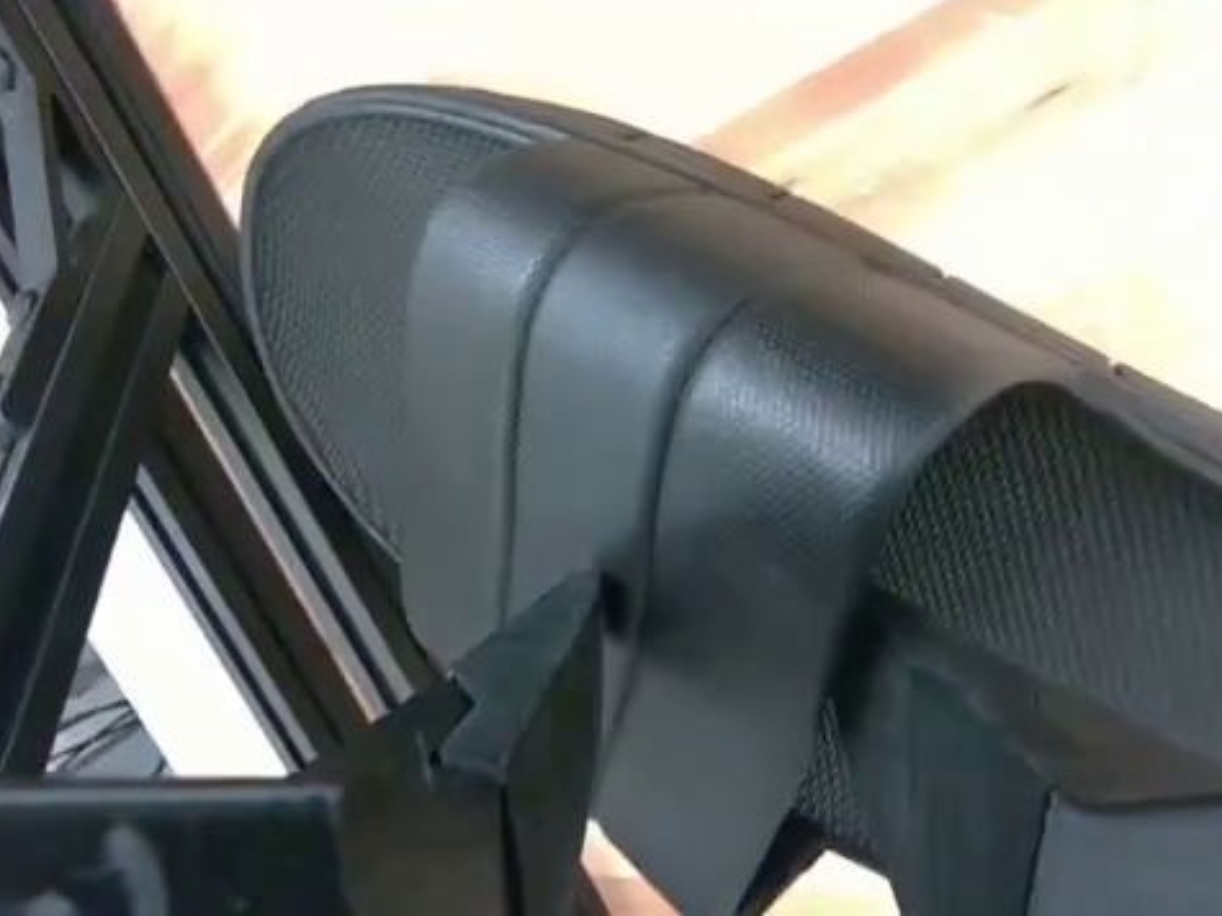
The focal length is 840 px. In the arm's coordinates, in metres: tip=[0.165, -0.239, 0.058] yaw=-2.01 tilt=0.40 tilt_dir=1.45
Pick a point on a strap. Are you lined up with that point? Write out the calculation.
Strap: at (685, 636)
Spot straight below the gripper: (717, 605)
Offset right in the picture ≈ -0.001 m
Offset up in the picture ≈ 0.002 m
Picture right, in the arm's axes = (cos(yaw), sin(yaw)) = (cos(-2.01), sin(-2.01)) = (-0.425, -0.905)
Picture up, in the arm's axes = (-sin(yaw), cos(yaw)) = (0.905, -0.425)
Move = offset right × picture right + offset up × picture up = -0.001 × (-0.425, -0.905) + 0.002 × (0.905, -0.425) = (0.002, 0.000) m
New position = tip + move = (0.165, -0.239) + (0.002, 0.000) = (0.167, -0.239) m
Length of the move = √(0.002² + 0.000²) = 0.002 m
Lined up (within 0.02 m)? 0.002 < 0.02, so yes
